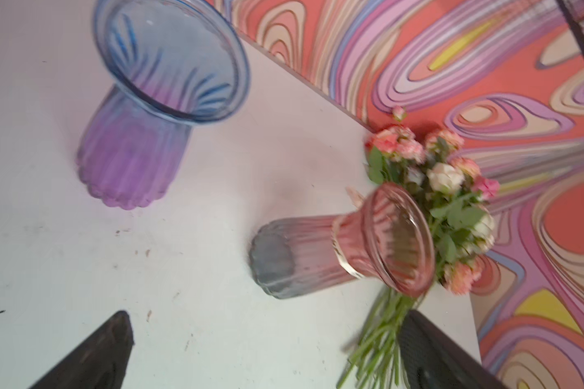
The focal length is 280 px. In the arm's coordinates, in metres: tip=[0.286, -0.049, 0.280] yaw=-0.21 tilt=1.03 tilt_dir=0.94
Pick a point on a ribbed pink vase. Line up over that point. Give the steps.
Ribbed pink vase: pixel (311, 253)
Going straight down, the gripper lands at: (119, 317)
Error right in the image ≈ 0.164 m
Error up in the image ≈ 0.060 m
Image right, in the arm's axes = (cos(yaw), sin(yaw)) = (cos(-0.21), sin(-0.21)) = (0.978, -0.208)
Image up, in the arm's axes = (-sin(yaw), cos(yaw)) = (0.208, 0.978)
Move = error right × image right + error up × image up = 0.164 × (0.978, -0.208) + 0.060 × (0.208, 0.978) = (0.173, 0.025) m
Goal = tip + move = (0.286, -0.049) + (0.173, 0.025) = (0.459, -0.024) m
Distance to move = √(0.173² + 0.025²) = 0.175 m
Lined up already (within 0.02 m)? 0.175 ≥ 0.02, so no
